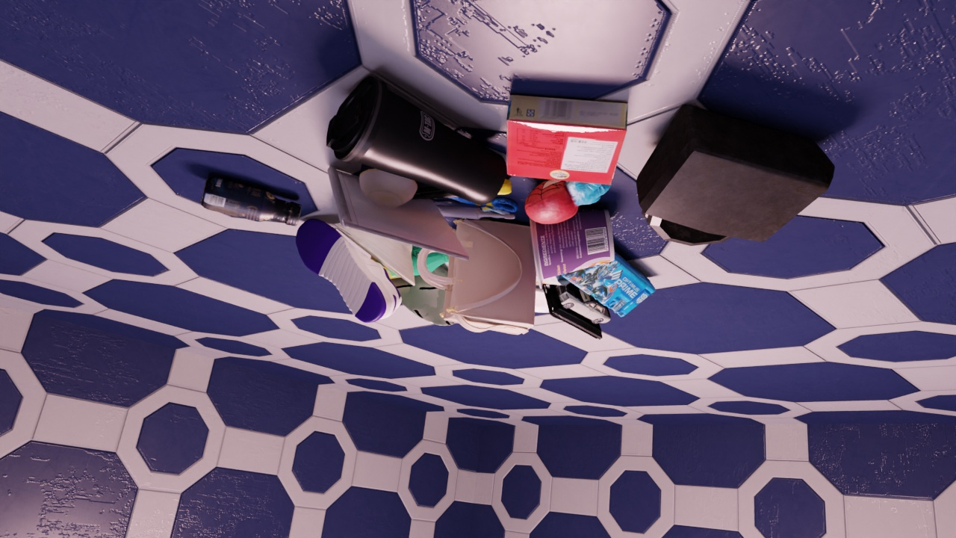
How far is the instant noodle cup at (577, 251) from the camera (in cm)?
109.1
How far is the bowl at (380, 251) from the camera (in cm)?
121.2
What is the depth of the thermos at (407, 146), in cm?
86.5
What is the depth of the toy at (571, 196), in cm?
99.9
